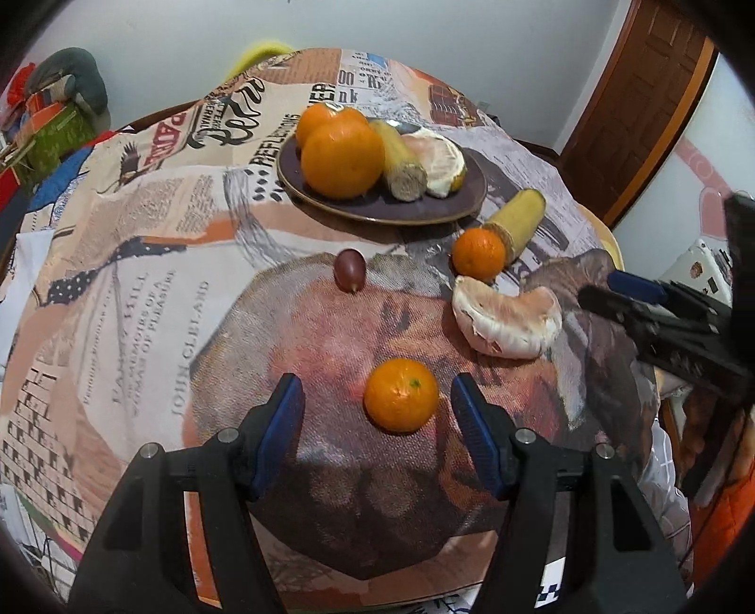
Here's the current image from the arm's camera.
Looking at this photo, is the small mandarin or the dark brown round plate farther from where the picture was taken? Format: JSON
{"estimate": "dark brown round plate"}
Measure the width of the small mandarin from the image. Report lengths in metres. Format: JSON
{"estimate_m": 0.033}
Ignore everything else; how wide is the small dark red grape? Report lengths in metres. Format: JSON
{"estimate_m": 0.020}
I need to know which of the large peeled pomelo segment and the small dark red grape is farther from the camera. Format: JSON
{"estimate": "small dark red grape"}
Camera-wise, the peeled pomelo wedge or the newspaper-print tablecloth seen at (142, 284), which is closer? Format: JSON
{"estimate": "newspaper-print tablecloth"}
